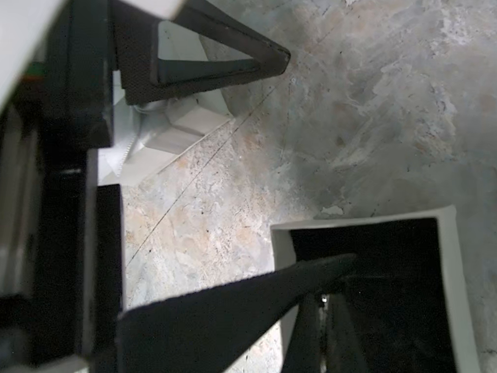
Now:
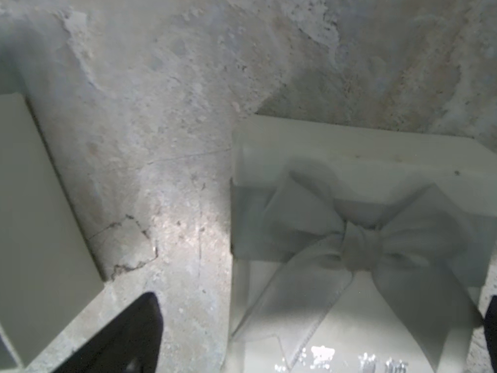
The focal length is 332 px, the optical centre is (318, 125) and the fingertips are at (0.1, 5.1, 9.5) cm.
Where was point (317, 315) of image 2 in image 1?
out of view
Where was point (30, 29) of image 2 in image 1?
[469, 173]
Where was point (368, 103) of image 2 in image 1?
out of view
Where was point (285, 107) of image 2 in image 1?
out of view
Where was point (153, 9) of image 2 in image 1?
out of view
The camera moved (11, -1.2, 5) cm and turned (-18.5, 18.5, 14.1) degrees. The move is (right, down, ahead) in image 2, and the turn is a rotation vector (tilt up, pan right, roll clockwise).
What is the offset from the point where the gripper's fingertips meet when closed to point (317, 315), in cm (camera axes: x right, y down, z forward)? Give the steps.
Match in image 1: out of view, so can't triangulate
Estimated depth ≈ 9.0 cm
Right of the camera ≈ 0.0 cm
Down from the camera ≈ 4.8 cm
From the fingertips = (right, down, depth) - fingertips = (0.0, 4.8, 9.0) - (0.1, 5.1, 9.5) = (-0.1, -0.3, -0.5) cm
Is that point where the fingertips would close? yes
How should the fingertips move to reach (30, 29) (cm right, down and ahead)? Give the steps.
Match in image 1: (469, 173)
Lens distortion: small
Without the rotation = (469, 173) rotated by (18.5, -18.5, -14.1) degrees = (348, 42)
Shift in x = 348 - 30 = 318 px
Pixels from centre = 348 - 318 = 30 px
Depth = (focal length · move right - pixels from centre · move ahead) / shift = (332 · 11 - 30 · 5) / 318 = (3652 - 150) / 318 = 3502 / 318 = 11.0 cm
Right of the camera ≈ -9.6 cm
Down from the camera ≈ -3.0 cm
From the fingertips = (right, down, depth) - fingertips = (-9.6, -3.0, 11.0) - (0.1, 5.1, 9.5) = (-9.7, -8.1, 1.5) cm
Is that point where the fingertips would close? no
